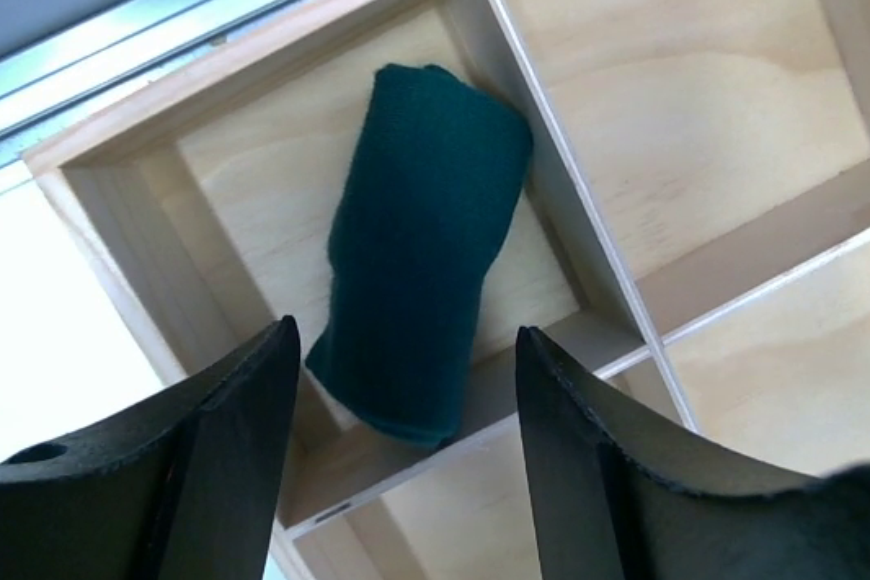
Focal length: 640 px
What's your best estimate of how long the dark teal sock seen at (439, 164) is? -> 9.0 cm end to end.
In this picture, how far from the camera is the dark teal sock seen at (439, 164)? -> Estimated at 16.0 cm.
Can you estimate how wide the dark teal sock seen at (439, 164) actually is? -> About 4.3 cm, judging by the image.
